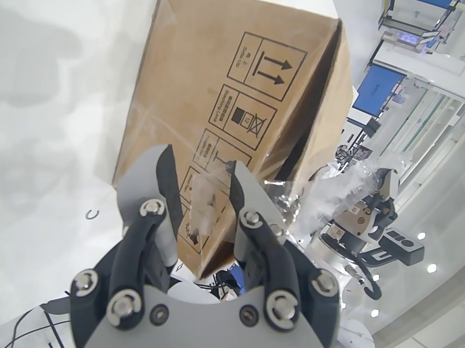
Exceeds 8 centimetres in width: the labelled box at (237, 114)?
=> no
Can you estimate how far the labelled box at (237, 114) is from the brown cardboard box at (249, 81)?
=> Measured in 3D, the distance from the brown cardboard box at (249, 81) to the labelled box at (237, 114) is 2.4 centimetres.
